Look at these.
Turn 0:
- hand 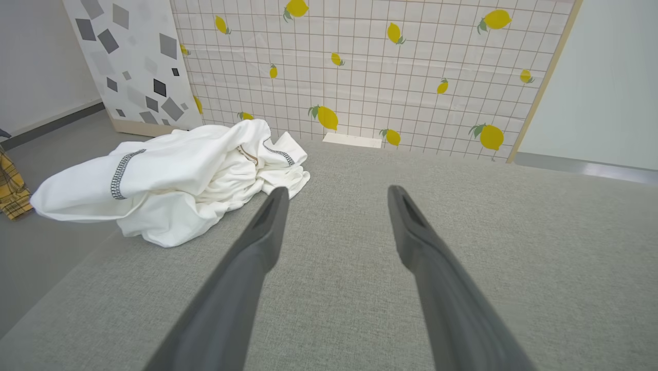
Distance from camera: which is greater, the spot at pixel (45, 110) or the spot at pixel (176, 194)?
The spot at pixel (45, 110) is further away.
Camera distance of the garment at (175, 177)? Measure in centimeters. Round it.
The garment at (175, 177) sits about 24 centimeters away.
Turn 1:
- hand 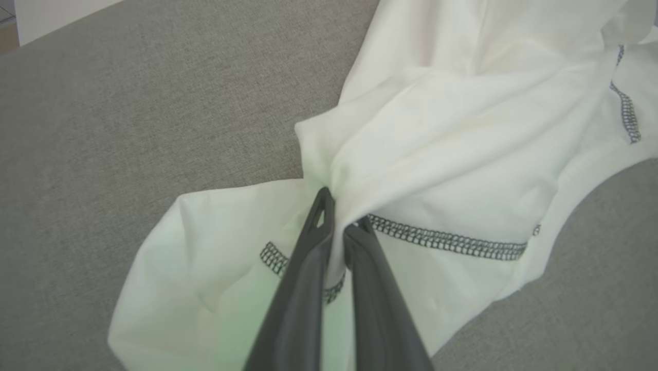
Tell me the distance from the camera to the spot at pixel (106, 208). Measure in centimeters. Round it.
Close to 15 centimeters.
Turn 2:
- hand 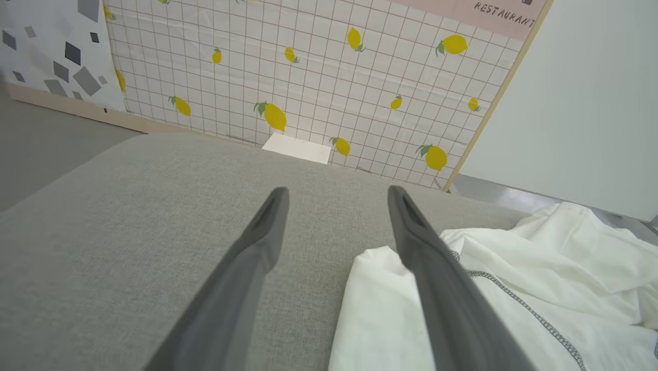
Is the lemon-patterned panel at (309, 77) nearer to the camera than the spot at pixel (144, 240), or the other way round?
The spot at pixel (144, 240) is the nearer one.
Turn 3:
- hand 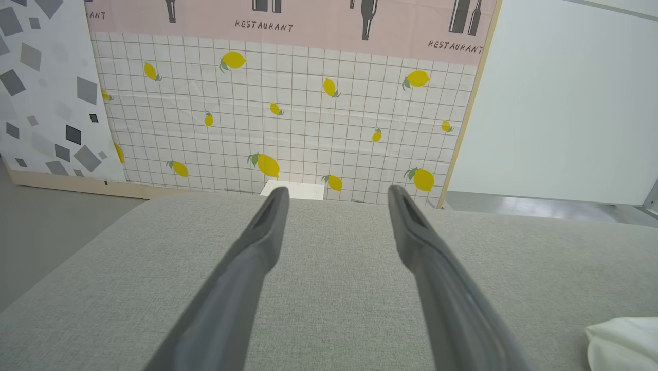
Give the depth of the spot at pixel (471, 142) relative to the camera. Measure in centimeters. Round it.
Roughly 105 centimeters from the viewpoint.
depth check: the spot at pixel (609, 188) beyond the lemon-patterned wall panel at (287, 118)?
yes
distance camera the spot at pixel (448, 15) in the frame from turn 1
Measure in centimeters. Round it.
Looks like 18 centimeters.
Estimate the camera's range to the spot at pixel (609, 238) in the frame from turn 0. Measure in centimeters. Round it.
About 27 centimeters.
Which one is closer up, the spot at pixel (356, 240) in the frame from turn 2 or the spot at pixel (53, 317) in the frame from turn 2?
The spot at pixel (53, 317) in the frame from turn 2.
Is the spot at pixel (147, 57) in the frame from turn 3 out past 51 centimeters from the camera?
yes
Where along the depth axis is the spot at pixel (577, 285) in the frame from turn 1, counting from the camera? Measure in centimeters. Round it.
Looks like 16 centimeters.
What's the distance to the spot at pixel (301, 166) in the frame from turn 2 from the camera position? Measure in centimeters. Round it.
39 centimeters or so.
